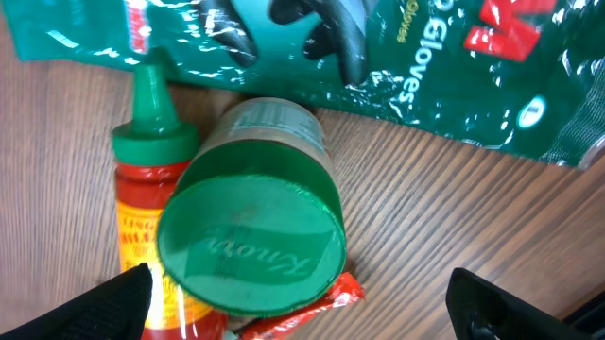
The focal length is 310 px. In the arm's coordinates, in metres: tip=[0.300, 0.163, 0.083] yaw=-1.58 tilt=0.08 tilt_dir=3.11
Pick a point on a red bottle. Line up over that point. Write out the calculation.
Red bottle: pixel (156, 142)
Where the gripper would land: (301, 148)
Error right in the image ≈ -0.066 m
Error up in the image ≈ 0.019 m
Image right, in the arm's axes = (cos(yaw), sin(yaw)) = (cos(-1.58), sin(-1.58)) = (-0.009, -1.000)
Image up, in the arm's axes = (-sin(yaw), cos(yaw)) = (1.000, -0.009)
Move = error right * image right + error up * image up = -0.066 * (-0.009, -1.000) + 0.019 * (1.000, -0.009) = (0.020, 0.066) m
Goal = tip + move = (0.300, 0.163) + (0.020, 0.066) = (0.320, 0.229) m
Distance to move = sqrt(0.020^2 + 0.066^2) = 0.069 m
Already lined up (within 0.02 m)? 0.069 >= 0.02, so no
